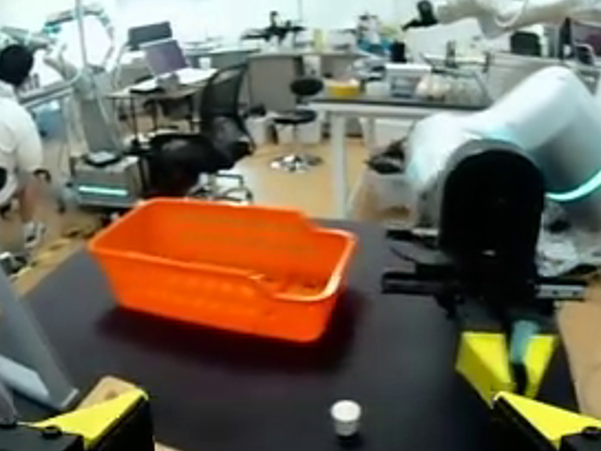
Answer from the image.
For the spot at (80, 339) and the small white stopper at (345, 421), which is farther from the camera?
the spot at (80, 339)
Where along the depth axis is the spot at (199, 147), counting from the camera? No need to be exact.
2.4m
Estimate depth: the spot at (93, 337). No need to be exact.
0.5m
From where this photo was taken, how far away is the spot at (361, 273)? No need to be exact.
0.6m
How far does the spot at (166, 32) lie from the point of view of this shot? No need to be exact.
5.3m
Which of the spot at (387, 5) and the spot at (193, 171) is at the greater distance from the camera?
the spot at (387, 5)
